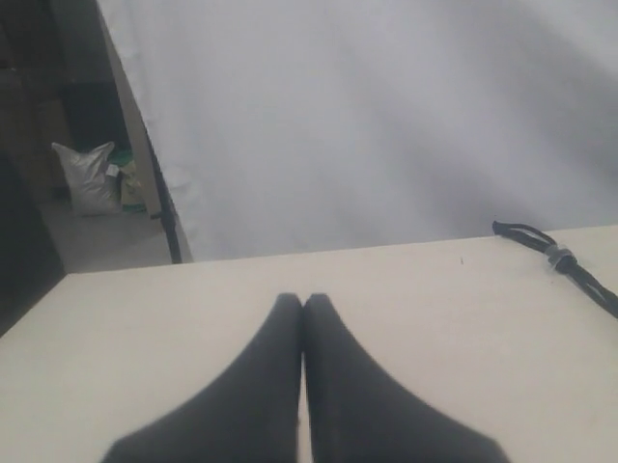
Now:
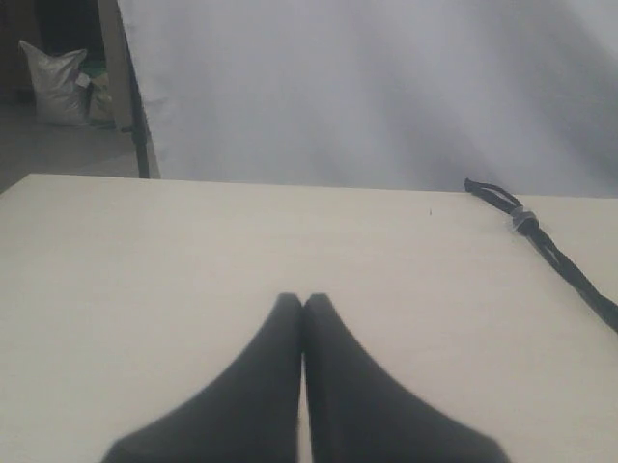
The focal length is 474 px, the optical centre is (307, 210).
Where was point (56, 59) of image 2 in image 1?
[86, 155]
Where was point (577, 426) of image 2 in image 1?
out of view
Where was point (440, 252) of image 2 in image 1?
[478, 303]
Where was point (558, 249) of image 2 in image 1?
[602, 285]
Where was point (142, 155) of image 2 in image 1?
[172, 238]
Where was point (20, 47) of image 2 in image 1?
[53, 149]
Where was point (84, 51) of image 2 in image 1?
[111, 144]
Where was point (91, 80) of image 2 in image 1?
[120, 169]
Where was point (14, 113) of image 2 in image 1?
[52, 210]
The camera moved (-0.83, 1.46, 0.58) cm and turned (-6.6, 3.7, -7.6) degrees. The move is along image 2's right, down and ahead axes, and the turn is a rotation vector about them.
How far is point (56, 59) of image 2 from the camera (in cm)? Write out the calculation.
Match in image 1: (86, 155)
Lens distortion: small
Corrected for the turn = (86, 155) rotated by (6.6, -3.7, 7.6) degrees = (55, 63)
Disparity in y = 63 - 59 = 4 px, too small to triangulate
Depth by eye ≈ 307.1 cm
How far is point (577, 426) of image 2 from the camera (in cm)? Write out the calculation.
Match in image 1: out of view, so can't triangulate
Depth by eye ≈ 33.8 cm
